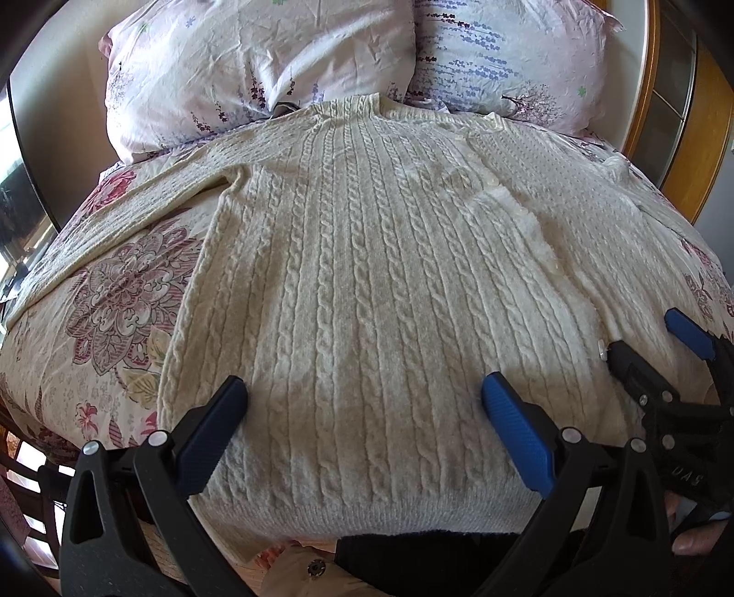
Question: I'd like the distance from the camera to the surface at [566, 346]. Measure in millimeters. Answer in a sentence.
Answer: The distance between the lens and the surface at [566, 346] is 108 mm.

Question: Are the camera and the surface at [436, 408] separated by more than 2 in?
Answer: yep

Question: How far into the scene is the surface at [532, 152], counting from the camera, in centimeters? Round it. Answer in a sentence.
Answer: From where the picture was taken, the surface at [532, 152] is about 28 cm away.

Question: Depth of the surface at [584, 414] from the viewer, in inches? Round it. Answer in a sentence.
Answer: Looking through the camera, the surface at [584, 414] is about 4 in away.

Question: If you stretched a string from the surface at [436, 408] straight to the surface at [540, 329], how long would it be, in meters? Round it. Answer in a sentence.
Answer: Going straight from the surface at [436, 408] to the surface at [540, 329] covers 0.07 m.

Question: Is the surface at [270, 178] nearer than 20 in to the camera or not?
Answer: yep

